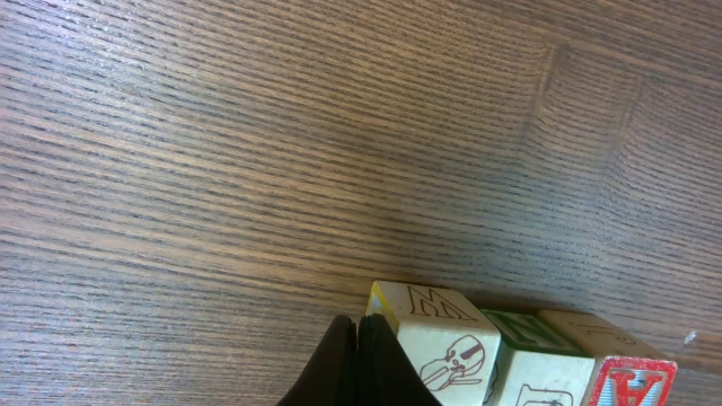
The photo places the spot at pixel (530, 274) at a depth of 0.13 metres.
Between the spot at pixel (420, 335) and the spot at pixel (570, 237), the one lying at greater depth is the spot at pixel (570, 237).
Along the camera's viewing axis, the spot at pixel (158, 255) is 0.11 metres out.
Ranking the spot at pixel (437, 241) and the spot at pixel (499, 336) by depth, the farther comes out as the spot at pixel (437, 241).
